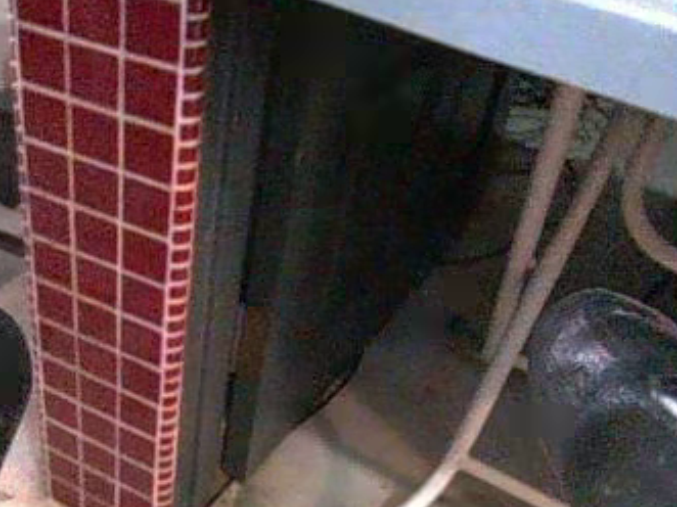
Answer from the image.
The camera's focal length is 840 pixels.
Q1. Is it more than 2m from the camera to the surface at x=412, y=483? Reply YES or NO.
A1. NO.

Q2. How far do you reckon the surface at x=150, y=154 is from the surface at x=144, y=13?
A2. The Euclidean distance from the surface at x=150, y=154 to the surface at x=144, y=13 measures 0.103m.

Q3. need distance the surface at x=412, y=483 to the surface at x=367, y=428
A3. The distance of the surface at x=412, y=483 from the surface at x=367, y=428 is about 0.099m.

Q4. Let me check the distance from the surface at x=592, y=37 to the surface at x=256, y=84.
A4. The 3D distance between the surface at x=592, y=37 and the surface at x=256, y=84 comes to 0.293m.

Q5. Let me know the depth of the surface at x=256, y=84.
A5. The surface at x=256, y=84 appears at a camera distance of 0.645m.

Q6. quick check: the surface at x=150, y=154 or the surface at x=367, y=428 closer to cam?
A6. The nearer to the camera, of the surface at x=150, y=154 and the surface at x=367, y=428, is the surface at x=150, y=154.

